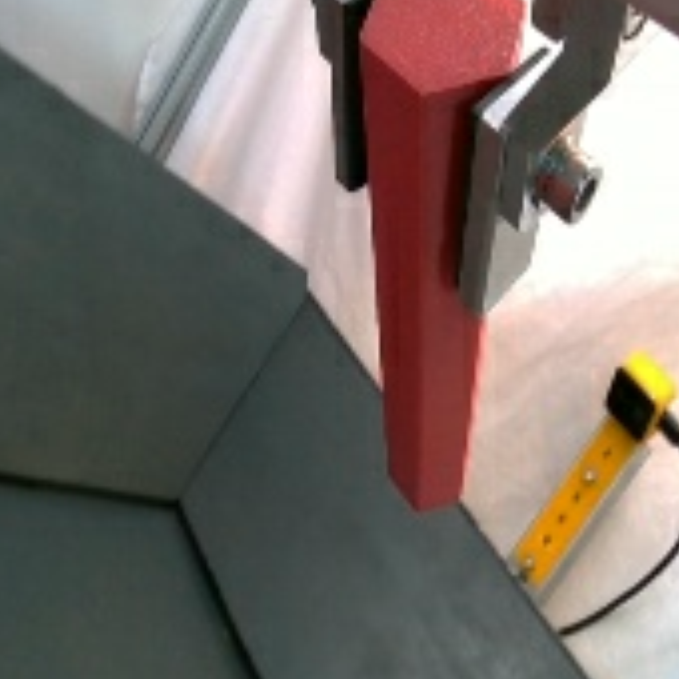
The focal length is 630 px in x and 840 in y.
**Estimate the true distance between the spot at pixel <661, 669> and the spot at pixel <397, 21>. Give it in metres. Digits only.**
0.531

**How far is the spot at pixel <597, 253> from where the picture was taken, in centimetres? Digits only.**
59.6

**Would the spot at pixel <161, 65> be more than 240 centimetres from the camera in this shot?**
nope

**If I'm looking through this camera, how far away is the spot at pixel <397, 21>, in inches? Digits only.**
5.0

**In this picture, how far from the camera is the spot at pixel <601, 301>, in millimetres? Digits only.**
585

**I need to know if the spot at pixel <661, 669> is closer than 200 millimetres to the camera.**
nope

